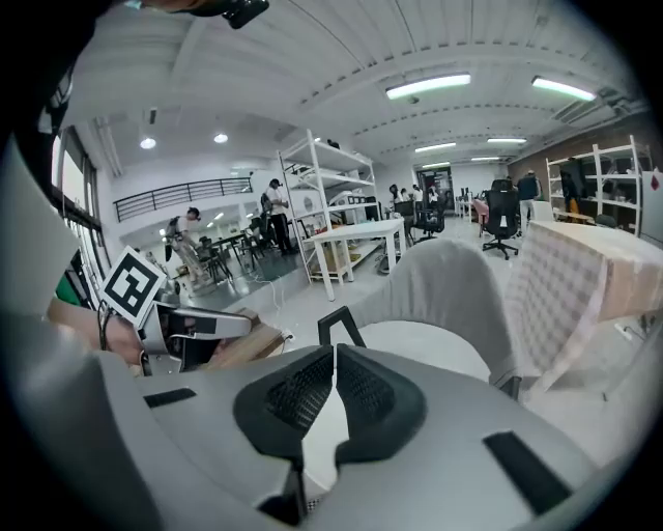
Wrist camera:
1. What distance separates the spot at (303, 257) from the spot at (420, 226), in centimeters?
251.3
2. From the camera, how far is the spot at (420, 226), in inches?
120.9
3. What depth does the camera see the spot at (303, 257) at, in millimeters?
2325
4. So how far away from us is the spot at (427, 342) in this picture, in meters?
0.984
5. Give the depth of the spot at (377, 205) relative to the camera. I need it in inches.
131.0
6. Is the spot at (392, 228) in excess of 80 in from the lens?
nope
